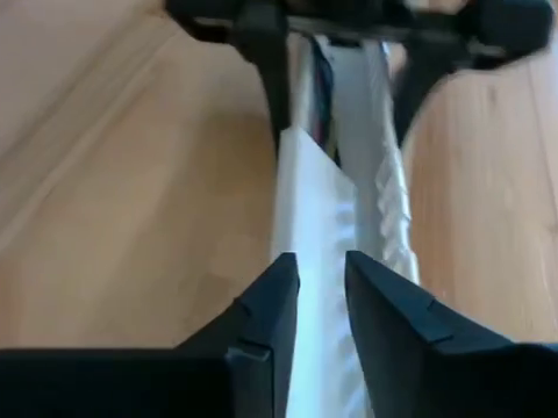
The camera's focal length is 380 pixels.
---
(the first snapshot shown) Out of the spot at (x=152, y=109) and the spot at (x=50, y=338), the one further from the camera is the spot at (x=152, y=109).
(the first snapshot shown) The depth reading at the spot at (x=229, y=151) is 0.219 meters.
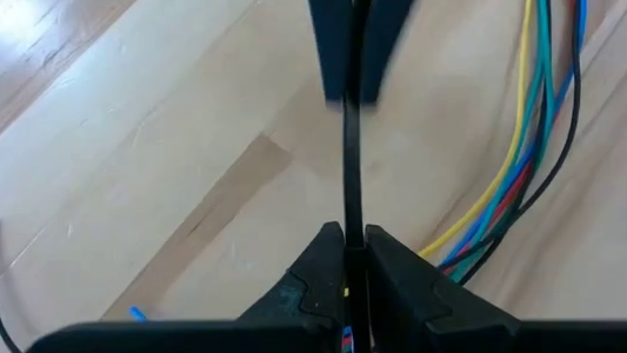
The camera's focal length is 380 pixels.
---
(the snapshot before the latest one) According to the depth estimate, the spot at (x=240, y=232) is 0.189 meters from the camera.
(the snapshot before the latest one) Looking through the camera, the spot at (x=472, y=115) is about 0.254 meters away.
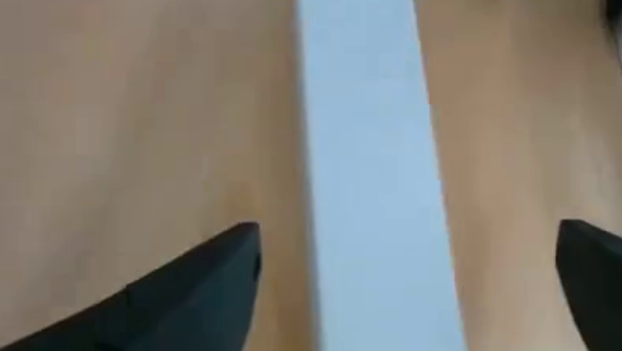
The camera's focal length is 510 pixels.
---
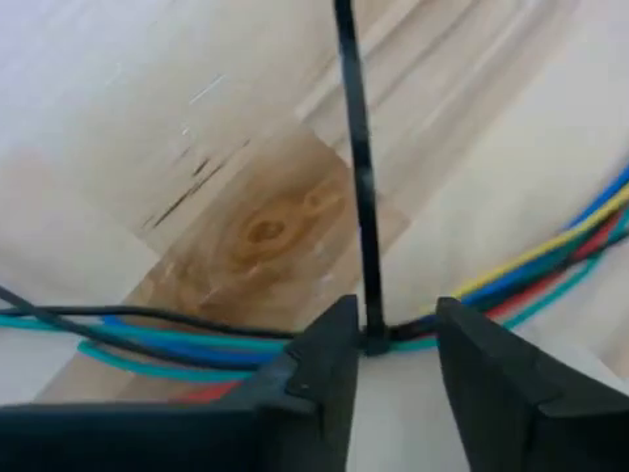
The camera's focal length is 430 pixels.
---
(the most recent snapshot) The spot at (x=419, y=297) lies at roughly 0.136 meters from the camera.
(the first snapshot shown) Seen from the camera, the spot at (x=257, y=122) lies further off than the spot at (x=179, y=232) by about 0.047 meters.
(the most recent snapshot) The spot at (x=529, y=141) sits 0.134 meters from the camera.
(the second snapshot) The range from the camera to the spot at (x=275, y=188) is 0.171 meters.
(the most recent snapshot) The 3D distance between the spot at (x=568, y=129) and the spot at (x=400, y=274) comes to 0.076 meters.
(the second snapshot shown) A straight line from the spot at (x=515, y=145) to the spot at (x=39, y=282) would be 0.219 meters long.
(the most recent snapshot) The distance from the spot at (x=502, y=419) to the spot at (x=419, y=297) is 0.072 meters.
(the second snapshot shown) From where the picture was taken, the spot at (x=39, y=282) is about 0.163 meters away.
